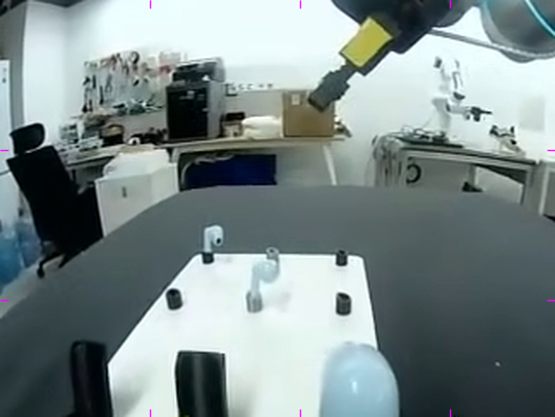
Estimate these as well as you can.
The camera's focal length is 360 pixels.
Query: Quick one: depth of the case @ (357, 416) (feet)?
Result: Approximately 0.3 ft.
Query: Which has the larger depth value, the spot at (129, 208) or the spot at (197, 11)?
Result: The spot at (197, 11).
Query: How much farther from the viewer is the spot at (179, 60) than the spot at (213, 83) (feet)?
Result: Approximately 1.4 ft.
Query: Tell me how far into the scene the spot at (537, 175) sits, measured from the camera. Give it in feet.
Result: Approximately 7.6 ft.
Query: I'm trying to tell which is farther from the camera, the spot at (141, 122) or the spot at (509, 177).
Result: The spot at (141, 122).
